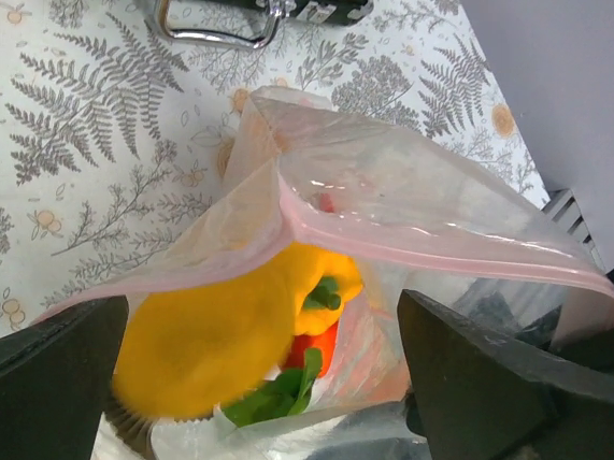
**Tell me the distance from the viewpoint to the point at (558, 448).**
0.07 meters

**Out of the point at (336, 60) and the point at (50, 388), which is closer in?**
The point at (50, 388)

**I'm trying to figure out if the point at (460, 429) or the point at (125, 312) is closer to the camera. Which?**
The point at (460, 429)

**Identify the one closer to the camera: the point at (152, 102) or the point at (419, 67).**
The point at (152, 102)

